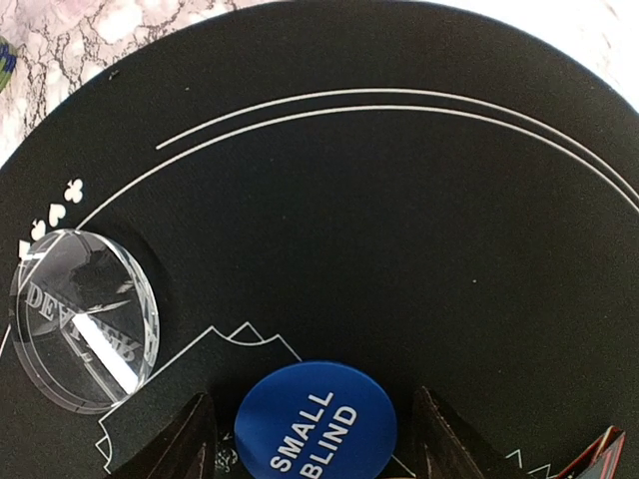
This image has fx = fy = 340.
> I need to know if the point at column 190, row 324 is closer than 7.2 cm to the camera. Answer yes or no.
no
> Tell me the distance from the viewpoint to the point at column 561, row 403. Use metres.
Somewhere near 0.094 m.
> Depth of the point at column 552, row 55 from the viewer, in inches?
About 4.3 in from the camera.
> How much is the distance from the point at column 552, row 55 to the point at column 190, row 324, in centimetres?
The distance is about 17.7 cm.
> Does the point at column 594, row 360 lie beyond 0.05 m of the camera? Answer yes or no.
yes
